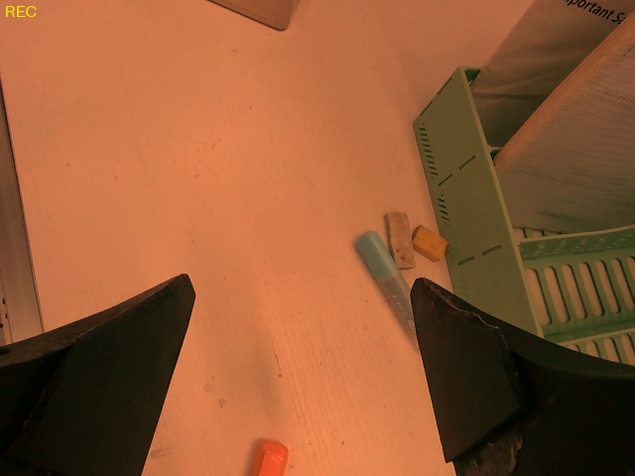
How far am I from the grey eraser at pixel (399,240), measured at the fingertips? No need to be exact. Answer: About 227 millimetres
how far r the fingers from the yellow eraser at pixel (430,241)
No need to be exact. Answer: About 245 millimetres
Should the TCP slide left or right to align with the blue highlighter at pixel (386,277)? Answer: Right
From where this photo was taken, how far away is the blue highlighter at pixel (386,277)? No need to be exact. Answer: About 340 millimetres
